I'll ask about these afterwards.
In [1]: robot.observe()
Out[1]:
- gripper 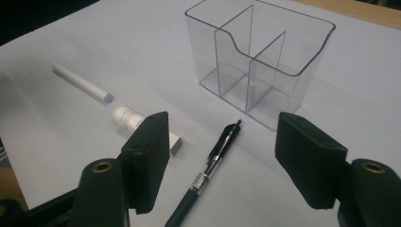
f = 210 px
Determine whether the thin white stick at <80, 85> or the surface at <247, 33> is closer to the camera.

surface at <247, 33>

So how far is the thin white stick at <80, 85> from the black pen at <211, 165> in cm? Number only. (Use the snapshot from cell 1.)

23.1

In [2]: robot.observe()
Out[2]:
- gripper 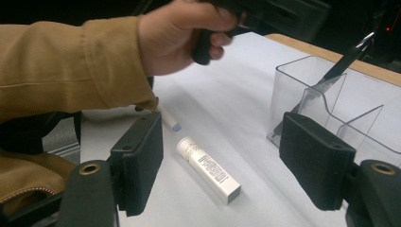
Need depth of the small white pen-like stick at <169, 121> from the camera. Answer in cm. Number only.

30.5

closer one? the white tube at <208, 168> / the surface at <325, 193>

surface at <325, 193>

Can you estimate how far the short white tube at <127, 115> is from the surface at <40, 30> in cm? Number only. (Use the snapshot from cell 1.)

36.2

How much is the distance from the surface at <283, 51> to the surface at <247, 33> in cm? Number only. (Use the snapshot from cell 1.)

4.5

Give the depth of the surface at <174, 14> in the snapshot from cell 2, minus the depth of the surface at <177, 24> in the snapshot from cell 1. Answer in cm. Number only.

-17.1

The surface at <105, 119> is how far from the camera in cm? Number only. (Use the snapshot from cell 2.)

33.5

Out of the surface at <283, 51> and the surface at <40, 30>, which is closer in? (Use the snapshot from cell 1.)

surface at <283, 51>

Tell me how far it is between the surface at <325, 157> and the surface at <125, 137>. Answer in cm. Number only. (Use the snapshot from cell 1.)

22.5

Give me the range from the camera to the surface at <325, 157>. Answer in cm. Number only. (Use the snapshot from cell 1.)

6.4

